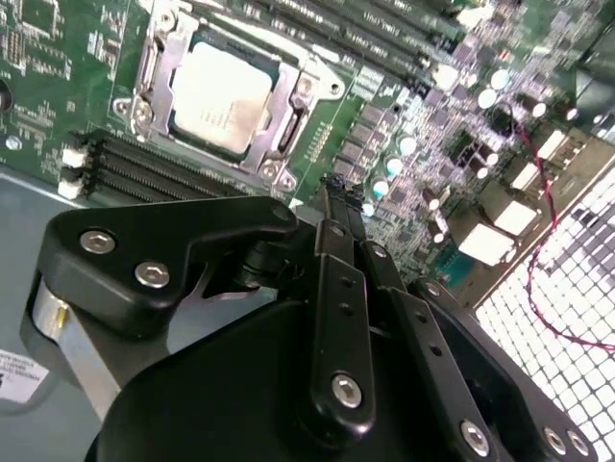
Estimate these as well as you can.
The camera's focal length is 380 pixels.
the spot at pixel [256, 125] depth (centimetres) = 18.9
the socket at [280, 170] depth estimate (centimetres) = 20.4
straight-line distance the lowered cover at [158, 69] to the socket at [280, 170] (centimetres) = 7.6
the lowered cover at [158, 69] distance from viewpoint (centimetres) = 17.9
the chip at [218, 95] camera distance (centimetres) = 18.2
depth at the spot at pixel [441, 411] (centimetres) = 6.7
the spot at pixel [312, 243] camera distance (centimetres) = 11.5
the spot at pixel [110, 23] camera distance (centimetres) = 17.5
